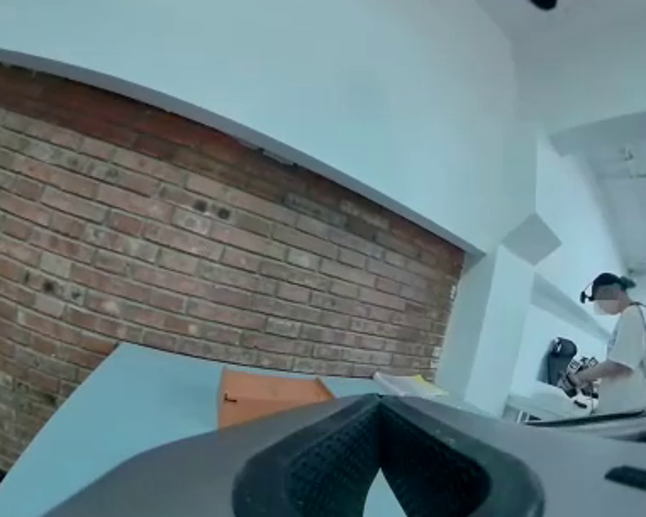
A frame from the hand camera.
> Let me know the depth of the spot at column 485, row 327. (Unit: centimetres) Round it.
approximately 94 cm
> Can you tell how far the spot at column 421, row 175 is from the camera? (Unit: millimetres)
approximately 863 mm
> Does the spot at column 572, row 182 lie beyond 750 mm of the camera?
yes
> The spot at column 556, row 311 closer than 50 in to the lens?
no
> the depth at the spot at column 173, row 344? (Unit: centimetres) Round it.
approximately 70 cm
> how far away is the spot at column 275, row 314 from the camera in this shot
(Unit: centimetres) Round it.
approximately 82 cm
